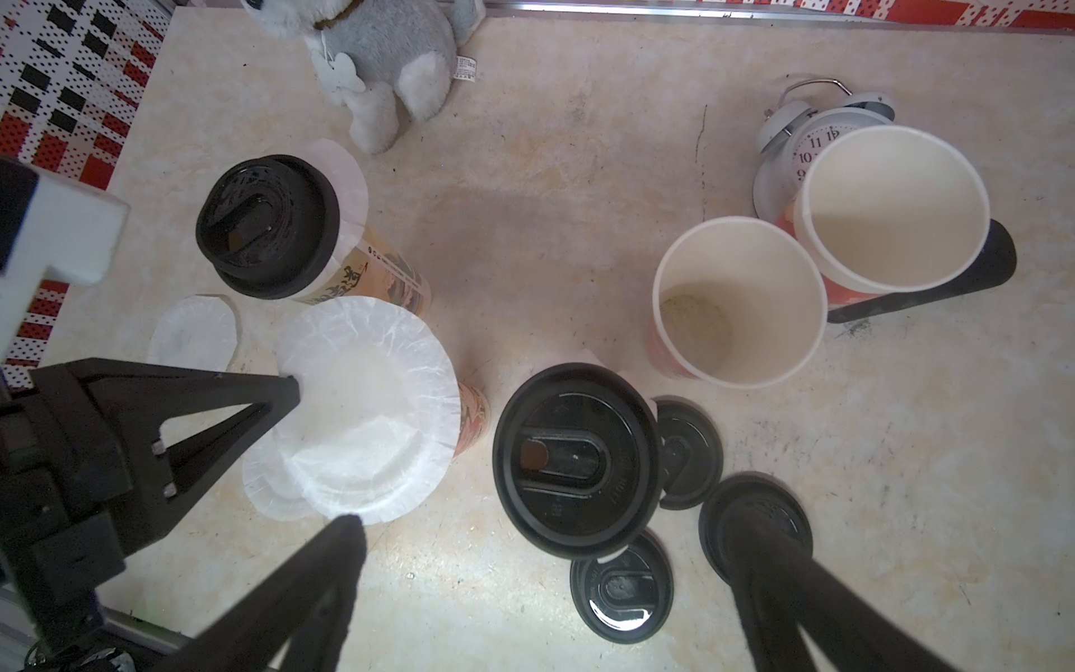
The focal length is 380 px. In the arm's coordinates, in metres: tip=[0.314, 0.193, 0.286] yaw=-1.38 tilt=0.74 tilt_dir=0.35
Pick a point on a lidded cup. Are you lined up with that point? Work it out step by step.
Lidded cup: at (575, 460)
Going straight down, the gripper lands at: (569, 495)
Offset right in the image ~ 0.004 m
Offset up in the image ~ 0.015 m
Image right, in the arm's axes = (cos(yaw), sin(yaw)) = (cos(-1.38), sin(-1.38)) = (0.190, -0.982)
Image up, in the arm's axes = (-sin(yaw), cos(yaw)) = (0.982, 0.190)
Move = offset right * image right + offset up * image up = 0.004 * (0.190, -0.982) + 0.015 * (0.982, 0.190) = (0.015, -0.001) m
Goal = tip + move = (0.314, 0.193) + (0.015, -0.001) = (0.329, 0.192) m
Length of the move = sqrt(0.015**2 + (-0.001)**2) = 0.015 m
Lined up (within 0.02 m)? 0.015 < 0.02, so yes
